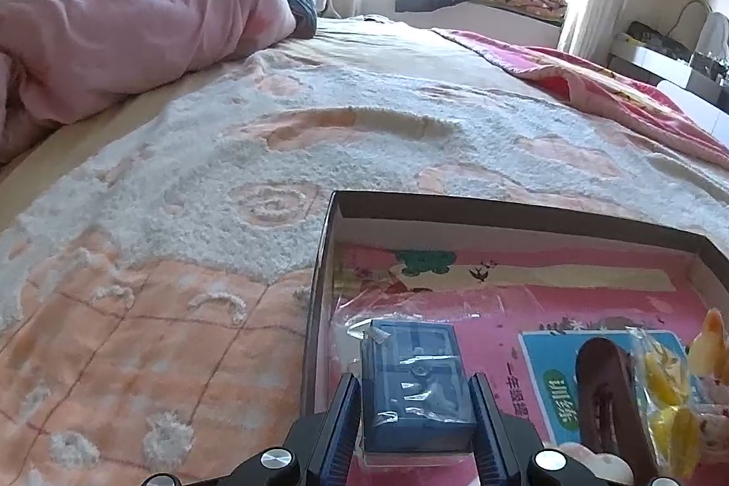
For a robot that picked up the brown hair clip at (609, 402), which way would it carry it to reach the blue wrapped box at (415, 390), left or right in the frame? left
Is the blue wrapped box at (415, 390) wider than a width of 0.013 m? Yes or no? yes
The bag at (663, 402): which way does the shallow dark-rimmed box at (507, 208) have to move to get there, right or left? right
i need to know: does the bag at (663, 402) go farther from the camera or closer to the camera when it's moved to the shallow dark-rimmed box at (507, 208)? farther
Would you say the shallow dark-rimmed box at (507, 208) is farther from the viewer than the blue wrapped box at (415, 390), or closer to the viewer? farther
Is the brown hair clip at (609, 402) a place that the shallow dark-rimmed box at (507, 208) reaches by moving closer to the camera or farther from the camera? closer
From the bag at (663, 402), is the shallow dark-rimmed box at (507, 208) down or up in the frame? up
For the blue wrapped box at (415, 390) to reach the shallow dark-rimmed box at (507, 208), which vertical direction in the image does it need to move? up
